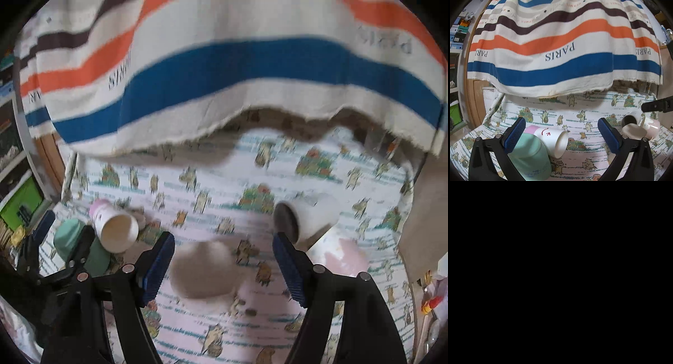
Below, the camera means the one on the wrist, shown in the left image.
> Estimate how far the dark-lined cup located at x=305, y=218 lies from the paper cup located at x=116, y=226 in the physical scene.
About 35.1 centimetres
> What's the z-distance of the spot at x=238, y=43 from the camera?
About 16.2 centimetres
> Find the real distance, not the image one, between the spot at x=273, y=282 and the spot at x=188, y=255.
About 14.8 centimetres
> In this picture, how far from the camera is the dark-lined cup located at x=305, y=218?
About 24.3 centimetres
> which one closer to camera, the spot at x=188, y=255 or the spot at x=176, y=207?
The spot at x=188, y=255
> Distance of the paper cup located at x=116, y=226 from the lens?
About 29.5 centimetres
> How far is the spot at x=278, y=299 from where the picture was taken?
About 21.1 centimetres
